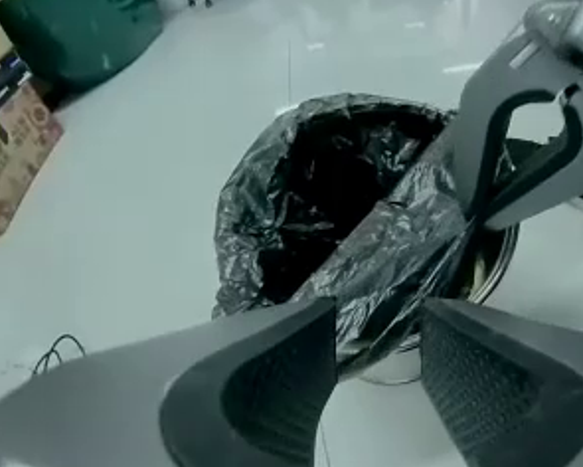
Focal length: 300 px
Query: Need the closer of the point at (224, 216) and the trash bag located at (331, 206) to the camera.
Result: The point at (224, 216).
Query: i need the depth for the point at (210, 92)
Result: 107.6 cm.
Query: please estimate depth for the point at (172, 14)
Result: 219.9 cm.
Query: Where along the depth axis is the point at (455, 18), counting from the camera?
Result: 92.0 cm.
